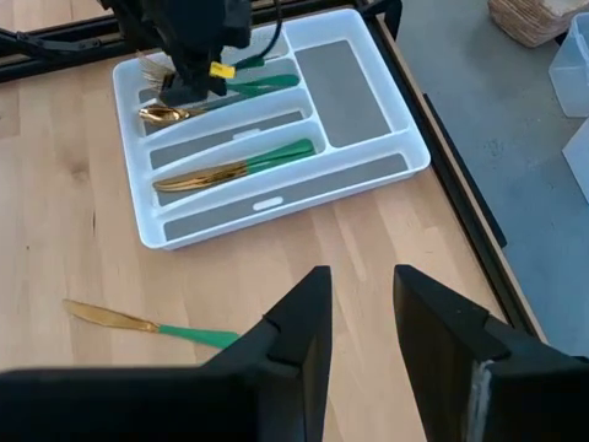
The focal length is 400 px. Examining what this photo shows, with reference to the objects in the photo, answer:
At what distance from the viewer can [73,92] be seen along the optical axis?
0.66 metres

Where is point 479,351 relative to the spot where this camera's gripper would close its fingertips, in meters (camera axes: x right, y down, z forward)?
(0.010, 0.002, -0.048)

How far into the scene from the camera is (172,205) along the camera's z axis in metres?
0.55

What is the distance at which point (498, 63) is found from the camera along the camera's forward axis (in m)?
1.74

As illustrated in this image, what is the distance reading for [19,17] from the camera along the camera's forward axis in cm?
71.0

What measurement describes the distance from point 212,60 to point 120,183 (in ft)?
0.75

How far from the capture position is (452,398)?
68 millimetres

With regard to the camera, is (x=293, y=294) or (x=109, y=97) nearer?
(x=293, y=294)

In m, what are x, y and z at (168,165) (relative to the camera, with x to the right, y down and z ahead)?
(-0.174, -0.078, 0.571)

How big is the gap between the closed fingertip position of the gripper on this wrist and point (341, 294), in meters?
0.41

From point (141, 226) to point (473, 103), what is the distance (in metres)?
1.58

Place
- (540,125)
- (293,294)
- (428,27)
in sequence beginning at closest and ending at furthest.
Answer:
(293,294) < (540,125) < (428,27)

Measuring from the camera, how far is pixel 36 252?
55.9 centimetres

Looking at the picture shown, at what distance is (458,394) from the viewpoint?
0.07 m

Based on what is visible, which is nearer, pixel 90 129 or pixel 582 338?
pixel 90 129

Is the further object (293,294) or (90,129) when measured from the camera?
(90,129)

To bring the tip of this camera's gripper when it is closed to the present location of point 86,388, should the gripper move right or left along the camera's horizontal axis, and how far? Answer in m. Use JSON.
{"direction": "left", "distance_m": 0.037}

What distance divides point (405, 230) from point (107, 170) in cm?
43.7

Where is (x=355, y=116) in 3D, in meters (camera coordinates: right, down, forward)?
(0.094, -0.161, 0.607)

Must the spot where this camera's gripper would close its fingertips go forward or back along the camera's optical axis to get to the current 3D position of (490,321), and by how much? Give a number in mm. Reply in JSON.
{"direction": "back", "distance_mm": 38}

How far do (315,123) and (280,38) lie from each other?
0.541ft

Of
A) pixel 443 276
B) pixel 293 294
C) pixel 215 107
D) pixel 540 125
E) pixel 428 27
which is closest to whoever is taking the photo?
pixel 293 294

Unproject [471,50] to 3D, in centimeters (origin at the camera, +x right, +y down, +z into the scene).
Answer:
(81.6, -78.1, 176.7)

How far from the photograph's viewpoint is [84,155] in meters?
0.61

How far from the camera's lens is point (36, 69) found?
0.67m

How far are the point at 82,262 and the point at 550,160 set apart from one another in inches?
65.84

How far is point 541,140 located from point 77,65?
164.5cm
